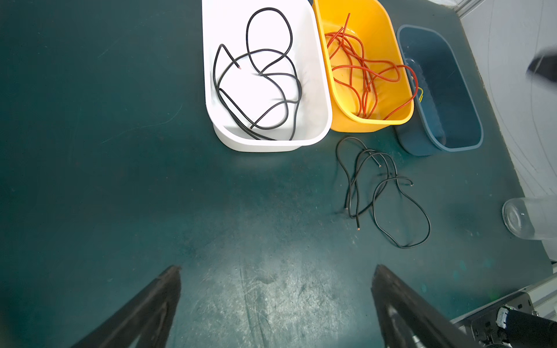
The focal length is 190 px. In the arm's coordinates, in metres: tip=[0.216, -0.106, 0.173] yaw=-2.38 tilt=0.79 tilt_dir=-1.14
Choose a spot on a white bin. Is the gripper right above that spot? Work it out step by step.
White bin: at (227, 15)
Spot straight below the gripper: (231, 247)
Offset right in the image ≈ -0.028 m
Offset up in the image ≈ 0.326 m
Image right, in the arm's axes = (cos(yaw), sin(yaw)) = (cos(-2.38), sin(-2.38)) = (-0.724, -0.690)
Image up, in the arm's axes = (-sin(yaw), cos(yaw)) = (0.690, -0.724)
Move = offset right × image right + offset up × image up = -0.028 × (-0.724, -0.690) + 0.326 × (0.690, -0.724) = (0.245, -0.217) m
Target = tip + move = (0.216, -0.106) + (0.245, -0.217) = (0.461, -0.323) m
Distance to move = √(0.245² + (-0.217)²) = 0.327 m
Lined up (within 0.02 m)? 0.327 ≥ 0.02, so no
